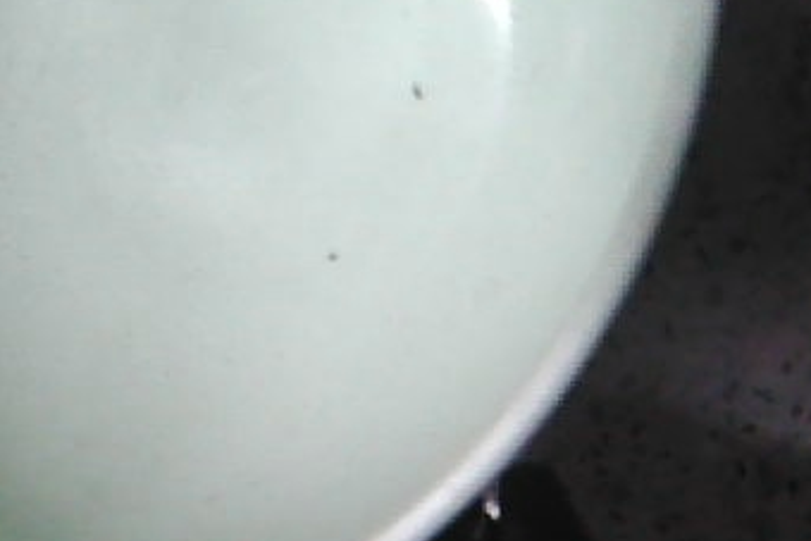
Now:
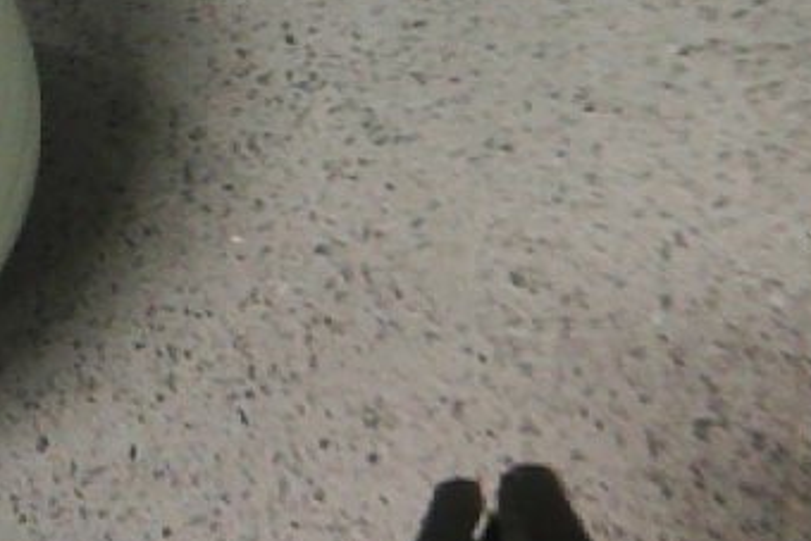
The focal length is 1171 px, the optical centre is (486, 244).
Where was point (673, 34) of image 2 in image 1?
out of view
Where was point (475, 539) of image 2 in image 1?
on the gripper
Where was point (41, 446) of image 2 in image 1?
out of view
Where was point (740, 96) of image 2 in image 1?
out of view
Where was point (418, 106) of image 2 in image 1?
out of view
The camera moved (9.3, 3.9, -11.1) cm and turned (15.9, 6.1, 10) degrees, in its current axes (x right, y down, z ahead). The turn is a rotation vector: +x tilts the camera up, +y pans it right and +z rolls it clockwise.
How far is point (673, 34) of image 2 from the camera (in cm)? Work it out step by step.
Match in image 1: out of view, so can't triangulate
Depth by eye ≈ 24.4 cm
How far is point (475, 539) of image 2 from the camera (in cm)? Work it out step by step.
Match in image 1: it moves with the camera, so can't triangulate
Depth by eye ≈ 9.8 cm
